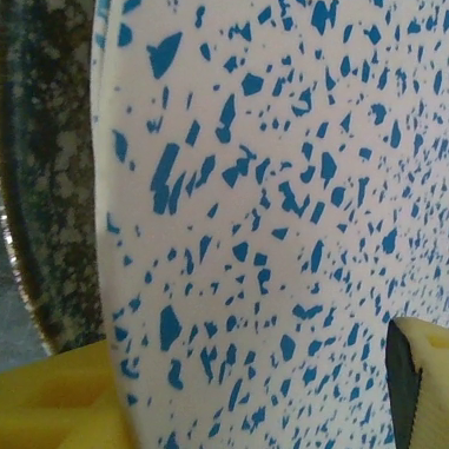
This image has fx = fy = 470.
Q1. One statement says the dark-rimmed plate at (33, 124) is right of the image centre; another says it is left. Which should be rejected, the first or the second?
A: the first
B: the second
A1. A

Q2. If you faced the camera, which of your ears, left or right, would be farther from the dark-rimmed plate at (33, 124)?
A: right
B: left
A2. B

